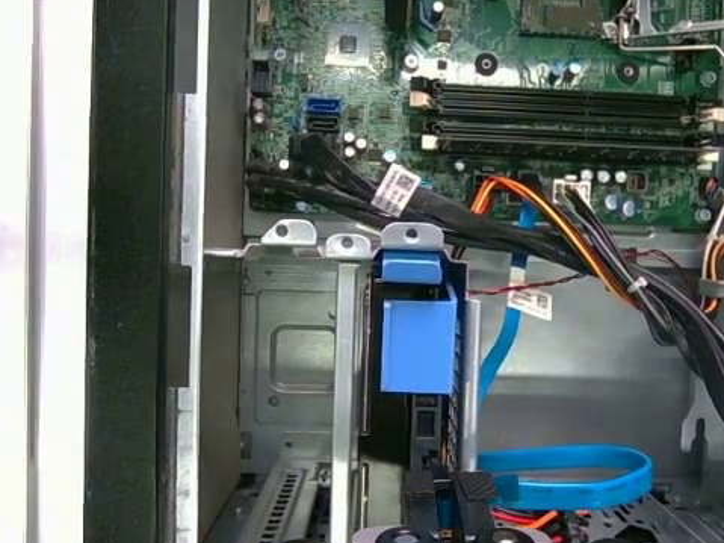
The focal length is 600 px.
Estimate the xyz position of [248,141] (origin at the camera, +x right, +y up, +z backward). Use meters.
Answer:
(-0.057, 0.065, -0.306)

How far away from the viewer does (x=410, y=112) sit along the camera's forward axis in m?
0.305

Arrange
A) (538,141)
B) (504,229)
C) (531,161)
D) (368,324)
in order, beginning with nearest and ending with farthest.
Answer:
1. (368,324)
2. (504,229)
3. (538,141)
4. (531,161)

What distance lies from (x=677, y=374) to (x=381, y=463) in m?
0.227

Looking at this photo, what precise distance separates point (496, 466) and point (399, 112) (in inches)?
7.07

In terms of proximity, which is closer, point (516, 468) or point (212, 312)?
point (516, 468)

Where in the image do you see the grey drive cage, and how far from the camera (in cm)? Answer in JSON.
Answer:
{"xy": [297, 353], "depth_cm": 32.4}

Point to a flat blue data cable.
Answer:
[561,481]

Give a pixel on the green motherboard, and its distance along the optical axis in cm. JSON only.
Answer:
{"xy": [531, 50], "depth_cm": 30.5}

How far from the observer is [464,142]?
28.6cm

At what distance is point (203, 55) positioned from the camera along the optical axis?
6.25 inches

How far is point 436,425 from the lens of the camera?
0.175 metres

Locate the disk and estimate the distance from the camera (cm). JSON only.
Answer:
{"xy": [417, 345], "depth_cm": 17.0}

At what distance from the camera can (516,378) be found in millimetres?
329

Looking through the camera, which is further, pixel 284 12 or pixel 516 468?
pixel 284 12

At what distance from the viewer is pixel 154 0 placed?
0.152 meters

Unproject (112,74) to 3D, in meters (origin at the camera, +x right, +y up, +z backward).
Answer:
(-0.062, 0.049, -0.153)

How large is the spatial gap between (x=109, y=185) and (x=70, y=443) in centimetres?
23.8

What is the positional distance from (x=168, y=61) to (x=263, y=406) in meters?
0.211

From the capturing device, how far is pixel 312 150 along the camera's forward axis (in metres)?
0.262

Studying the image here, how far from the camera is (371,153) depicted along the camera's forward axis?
307 millimetres
